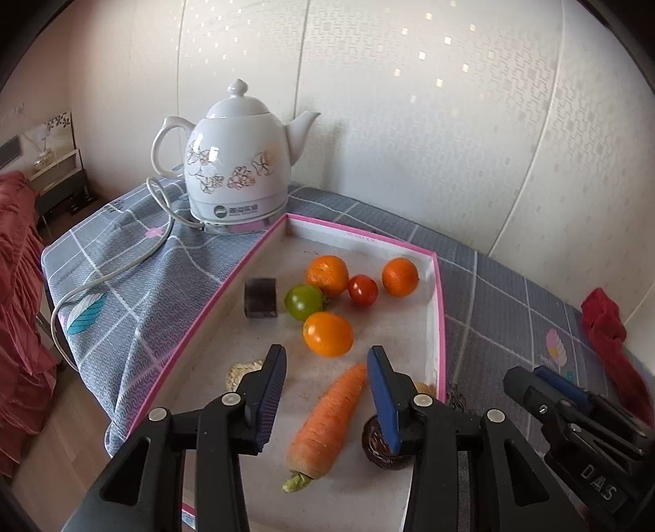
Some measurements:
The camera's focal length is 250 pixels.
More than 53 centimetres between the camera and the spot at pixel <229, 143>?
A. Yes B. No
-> B.
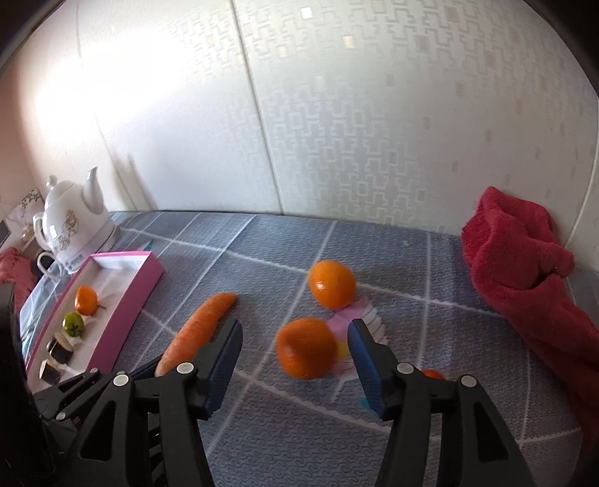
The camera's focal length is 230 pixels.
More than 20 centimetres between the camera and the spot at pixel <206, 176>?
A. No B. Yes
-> B.
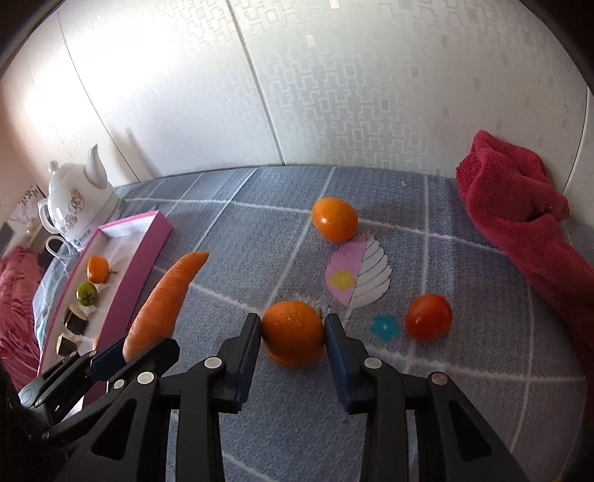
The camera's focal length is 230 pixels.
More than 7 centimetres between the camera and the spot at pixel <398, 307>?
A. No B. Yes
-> B.
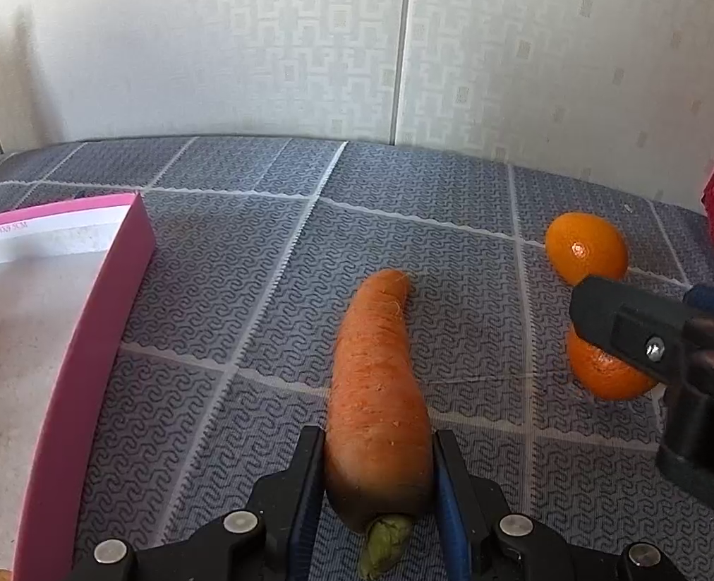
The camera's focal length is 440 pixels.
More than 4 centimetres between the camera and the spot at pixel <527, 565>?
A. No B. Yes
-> B.
